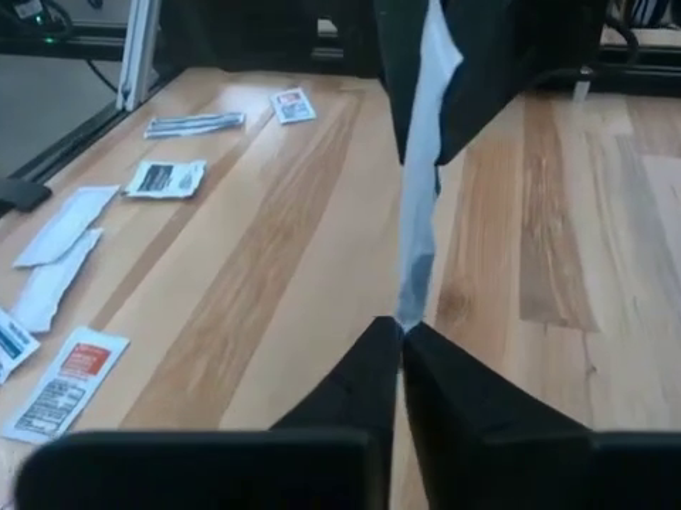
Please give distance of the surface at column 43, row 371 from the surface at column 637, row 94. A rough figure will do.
Around 50 cm, point to point.
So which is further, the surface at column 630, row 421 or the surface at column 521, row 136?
The surface at column 521, row 136 sits farther back.
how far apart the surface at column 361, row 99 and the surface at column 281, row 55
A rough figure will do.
The distance is about 28 cm.
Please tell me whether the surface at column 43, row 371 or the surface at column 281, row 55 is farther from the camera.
The surface at column 43, row 371, by depth.
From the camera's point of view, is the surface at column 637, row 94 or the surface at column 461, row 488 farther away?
Probably the surface at column 637, row 94.
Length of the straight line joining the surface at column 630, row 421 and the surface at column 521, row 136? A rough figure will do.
That's roughly 25 cm.
